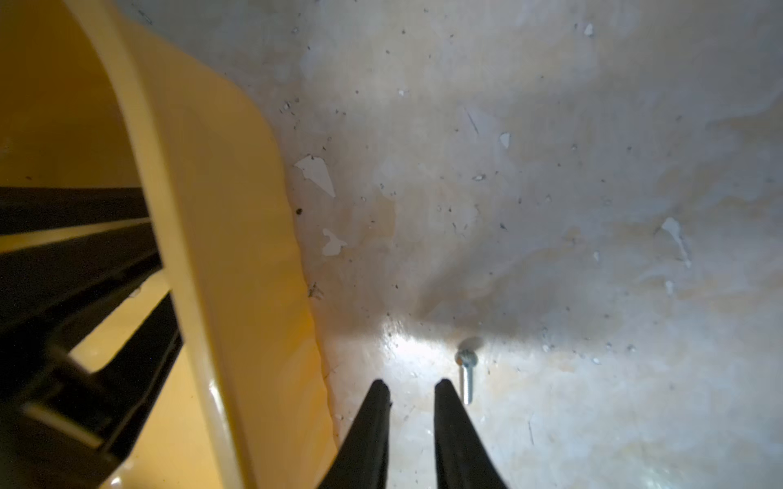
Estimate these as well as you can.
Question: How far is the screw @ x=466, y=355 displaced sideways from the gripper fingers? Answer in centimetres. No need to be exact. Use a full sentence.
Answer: For the fingers to line up with the screw @ x=466, y=355, the hand should shift 3 cm to the right.

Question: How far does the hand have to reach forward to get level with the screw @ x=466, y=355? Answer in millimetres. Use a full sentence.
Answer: In the gripper's forward direction, the gap from the tips to the screw @ x=466, y=355 measures 24 mm.

